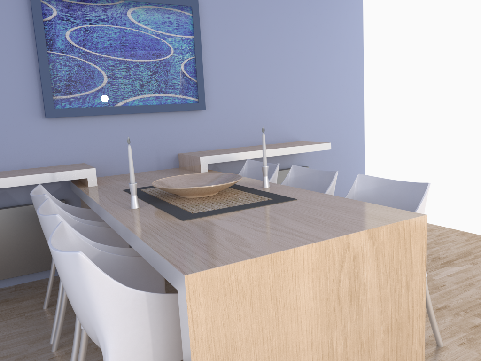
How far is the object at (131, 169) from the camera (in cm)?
201.2
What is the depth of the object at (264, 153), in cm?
237.3
